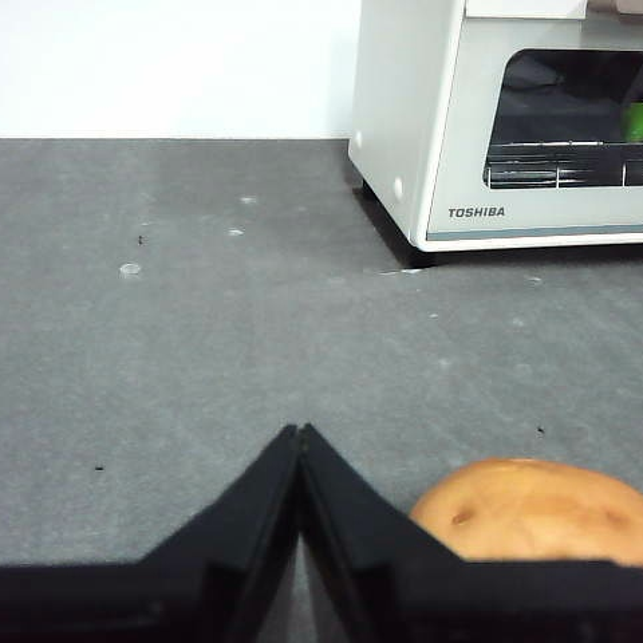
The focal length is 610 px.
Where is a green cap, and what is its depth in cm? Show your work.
Pixel: (640, 122)
Opposite edges: (641, 102), (641, 141)
Size in the image = 141 − 102 = 39 px
Physical size ≈ 2.5 cm
Depth = focal length × physical size / size in the image = 610 × 2.5 / 39 = 39.1 cm
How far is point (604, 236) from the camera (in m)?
0.435
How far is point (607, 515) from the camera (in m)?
0.191
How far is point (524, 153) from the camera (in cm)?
39.8
